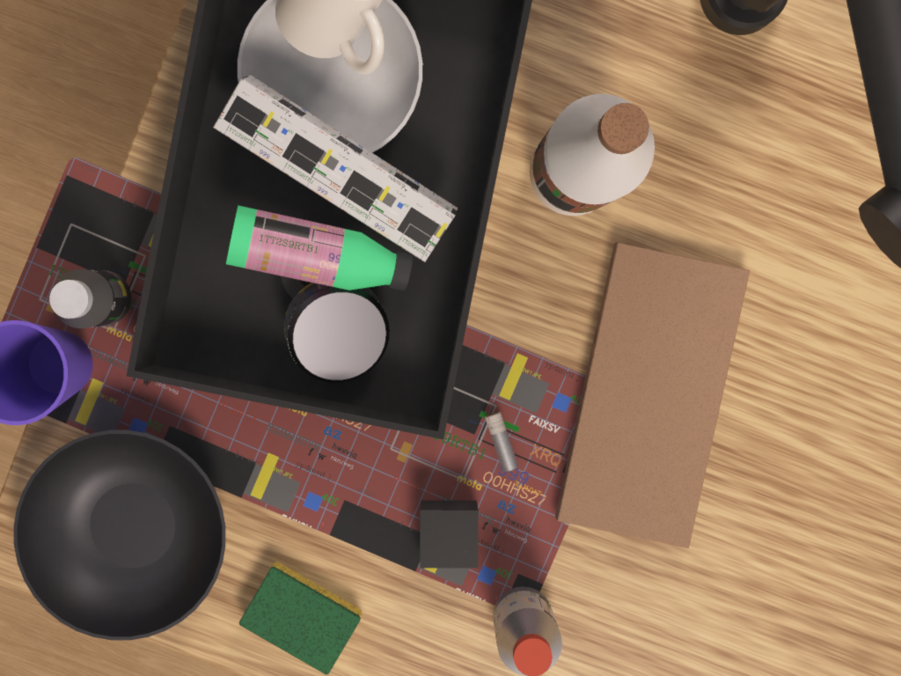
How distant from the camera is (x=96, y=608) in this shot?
1.067m

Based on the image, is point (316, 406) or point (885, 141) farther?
point (316, 406)

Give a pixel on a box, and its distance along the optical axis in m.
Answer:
(652,394), 1.066 m

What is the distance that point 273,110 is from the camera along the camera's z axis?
98.9cm

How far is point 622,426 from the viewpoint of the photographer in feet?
3.501

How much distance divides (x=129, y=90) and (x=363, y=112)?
3.162 feet

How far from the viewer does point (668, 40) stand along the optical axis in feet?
3.532

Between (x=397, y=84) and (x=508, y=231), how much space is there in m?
0.156

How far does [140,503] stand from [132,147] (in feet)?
1.004

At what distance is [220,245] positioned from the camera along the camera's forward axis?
1.077 metres

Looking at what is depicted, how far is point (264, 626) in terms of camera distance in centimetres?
106.7

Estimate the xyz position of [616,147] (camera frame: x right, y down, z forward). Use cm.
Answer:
(10.3, -11.8, 78.0)

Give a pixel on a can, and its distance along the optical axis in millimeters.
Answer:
(336, 332), 1032 millimeters

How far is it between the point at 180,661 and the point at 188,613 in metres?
0.972

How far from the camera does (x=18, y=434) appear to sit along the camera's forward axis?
1.939 meters

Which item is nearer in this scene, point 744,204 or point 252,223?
point 252,223

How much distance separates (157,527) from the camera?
1086mm

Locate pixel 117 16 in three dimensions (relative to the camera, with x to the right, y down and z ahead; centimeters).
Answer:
(-50.7, -49.0, 191.4)

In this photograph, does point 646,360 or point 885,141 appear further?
point 646,360
